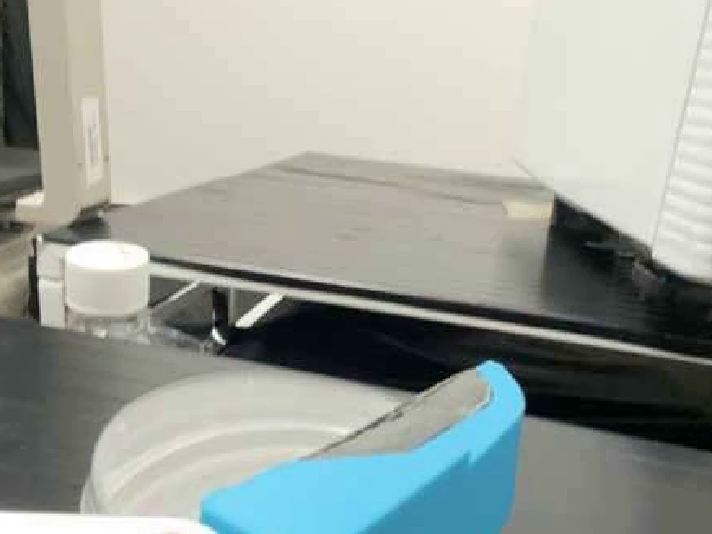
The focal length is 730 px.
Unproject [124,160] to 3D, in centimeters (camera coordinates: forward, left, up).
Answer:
(121.0, 37.0, 17.1)

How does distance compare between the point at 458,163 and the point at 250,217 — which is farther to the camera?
the point at 458,163

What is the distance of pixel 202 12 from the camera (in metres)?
1.114

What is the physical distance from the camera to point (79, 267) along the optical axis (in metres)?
0.376

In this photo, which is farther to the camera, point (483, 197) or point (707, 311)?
point (483, 197)

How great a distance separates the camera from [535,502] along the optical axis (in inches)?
8.20

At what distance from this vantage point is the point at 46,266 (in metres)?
0.454

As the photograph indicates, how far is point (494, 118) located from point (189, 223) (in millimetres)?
643

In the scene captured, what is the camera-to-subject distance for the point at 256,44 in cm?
110.6

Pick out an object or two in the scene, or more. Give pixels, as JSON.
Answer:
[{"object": "dish", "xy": [186, 433]}]

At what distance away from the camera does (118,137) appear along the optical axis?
3.942ft

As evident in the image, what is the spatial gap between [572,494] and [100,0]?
416 millimetres

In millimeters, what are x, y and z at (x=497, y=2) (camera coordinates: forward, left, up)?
(1006, -194, 361)

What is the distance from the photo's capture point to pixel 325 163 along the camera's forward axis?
0.892m

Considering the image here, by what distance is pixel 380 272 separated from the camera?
0.432m

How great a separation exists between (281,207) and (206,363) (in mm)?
315

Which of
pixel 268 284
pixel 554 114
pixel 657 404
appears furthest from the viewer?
pixel 657 404

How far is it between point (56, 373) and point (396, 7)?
34.71 inches
